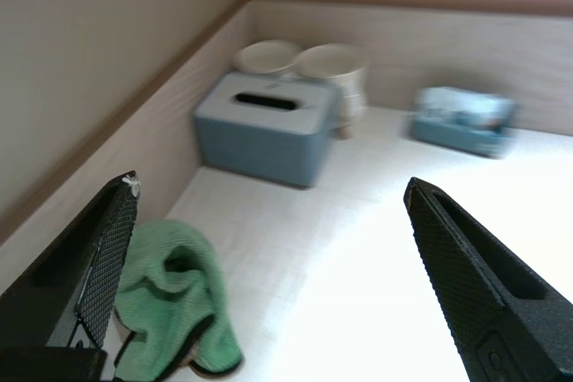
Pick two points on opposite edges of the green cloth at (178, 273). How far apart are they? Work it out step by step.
Real span ≈ 13.2 cm
Endpoints: (178, 221), (178, 367)
Span in pixels = 367 - 221 = 146 px
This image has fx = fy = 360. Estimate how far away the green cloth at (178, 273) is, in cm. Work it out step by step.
Depth = focal length · real span / span in pixels = 360 · 13.2 / 146 = 32.5 cm
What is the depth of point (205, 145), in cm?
48.2
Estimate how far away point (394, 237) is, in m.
0.41
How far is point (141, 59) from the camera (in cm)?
36.9
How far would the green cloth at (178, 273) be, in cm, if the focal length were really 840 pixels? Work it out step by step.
Depth = focal length · real span / span in pixels = 840 · 13.2 / 146 = 75.9 cm
